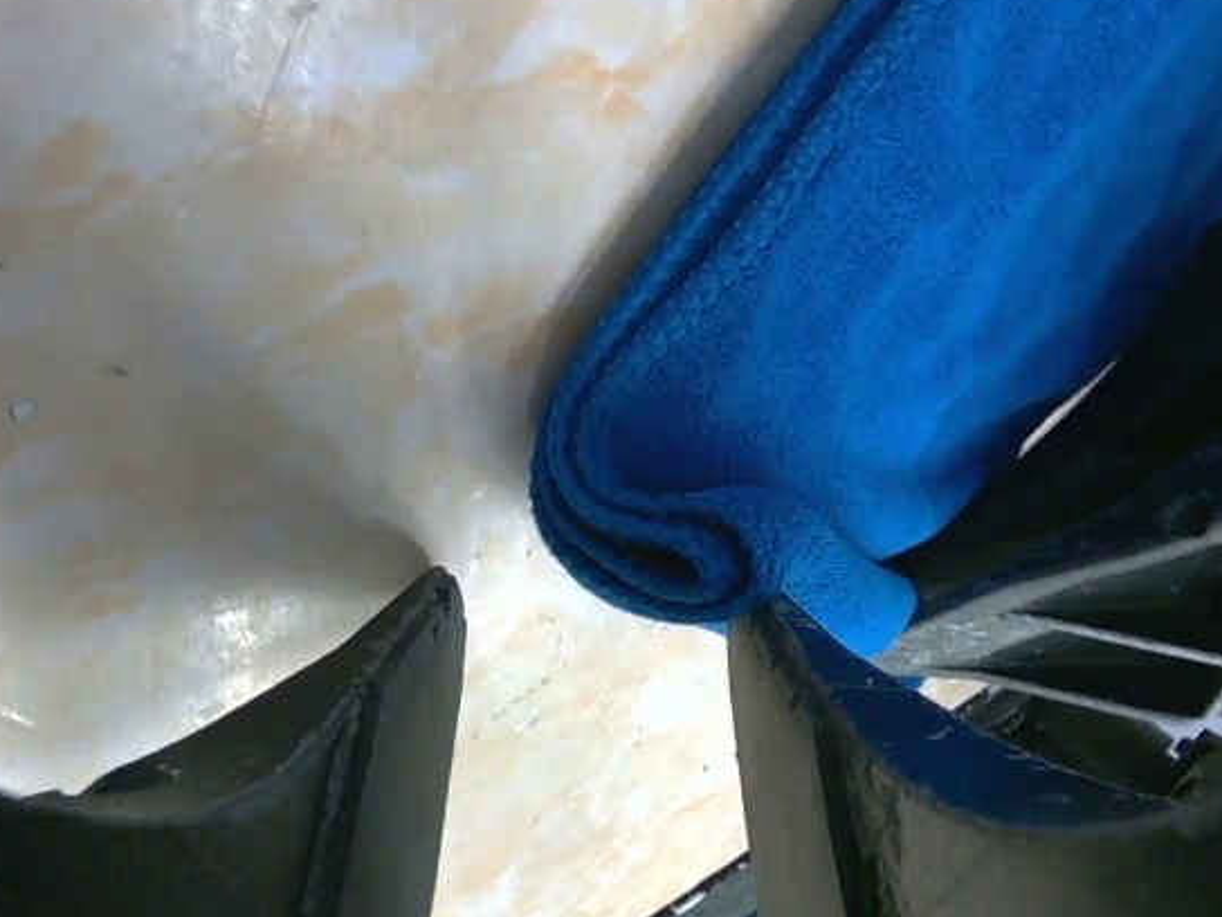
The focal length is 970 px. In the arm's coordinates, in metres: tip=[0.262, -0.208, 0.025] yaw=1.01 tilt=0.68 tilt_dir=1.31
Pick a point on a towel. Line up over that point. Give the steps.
Towel: pixel (1043, 100)
Going straight down, the gripper lands at: (562, 566)
Offset right in the picture ≈ 0.096 m
Offset up in the picture ≈ 0.056 m
Picture right, in the arm's axes = (cos(yaw), sin(yaw)) = (cos(1.01), sin(1.01)) = (0.532, 0.847)
Picture up, in the arm's axes = (-sin(yaw), cos(yaw)) = (-0.847, 0.532)
Move = offset right × picture right + offset up × picture up = 0.096 × (0.532, 0.847) + 0.056 × (-0.847, 0.532) = (0.004, 0.111) m
Goal = tip + move = (0.262, -0.208) + (0.004, 0.111) = (0.266, -0.097) m
Length of the move = √(0.004² + 0.111²) = 0.111 m
Lined up before moving (within 0.02 m)? 0.111 ≥ 0.02, so no
